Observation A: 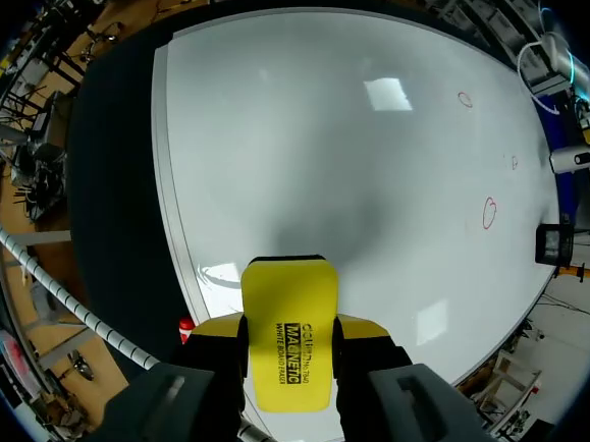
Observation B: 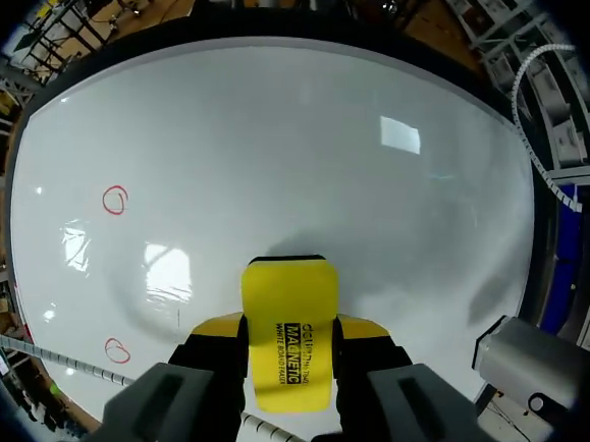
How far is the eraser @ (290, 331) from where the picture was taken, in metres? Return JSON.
{"answer_m": 0.091}
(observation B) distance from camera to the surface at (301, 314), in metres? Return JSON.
{"answer_m": 0.092}
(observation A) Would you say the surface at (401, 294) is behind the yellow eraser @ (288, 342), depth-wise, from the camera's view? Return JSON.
{"answer": true}
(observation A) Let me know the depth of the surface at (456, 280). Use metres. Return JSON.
{"answer_m": 0.188}
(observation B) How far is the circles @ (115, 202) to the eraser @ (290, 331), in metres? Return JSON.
{"answer_m": 0.168}
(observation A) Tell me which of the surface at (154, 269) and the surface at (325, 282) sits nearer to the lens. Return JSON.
{"answer": "surface at (325, 282)"}
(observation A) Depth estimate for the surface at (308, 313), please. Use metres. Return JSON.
{"answer_m": 0.091}
